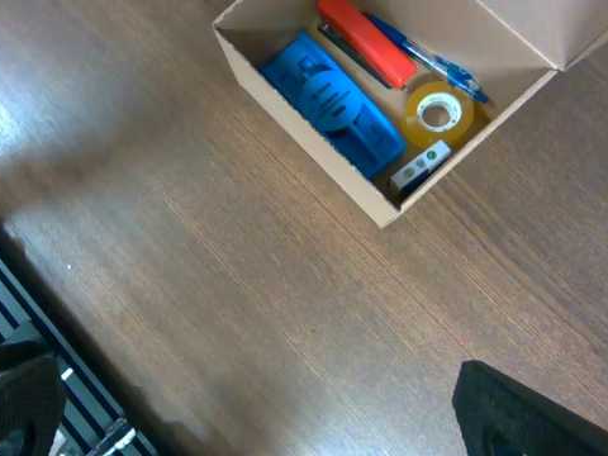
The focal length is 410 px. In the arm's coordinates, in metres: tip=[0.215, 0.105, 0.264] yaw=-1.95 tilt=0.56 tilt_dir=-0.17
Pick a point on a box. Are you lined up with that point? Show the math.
Box: at (516, 39)
Where the gripper would land: (302, 301)
Offset right in the picture: about 0.145 m
Offset up in the picture: about 0.177 m
Picture right, in the arm's axes = (cos(yaw), sin(yaw)) = (cos(-1.95), sin(-1.95)) = (-0.370, -0.929)
Picture up, in the arm's axes = (-sin(yaw), cos(yaw)) = (0.929, -0.370)
Move = offset right * picture right + offset up * picture up = 0.145 * (-0.370, -0.929) + 0.177 * (0.929, -0.370) = (0.111, -0.200) m
New position = tip + move = (0.215, 0.105) + (0.111, -0.200) = (0.326, -0.095) m
Length of the move = sqrt(0.111^2 + (-0.200)^2) = 0.229 m
Lined up (within 0.02 m)? 0.229 >= 0.02, so no
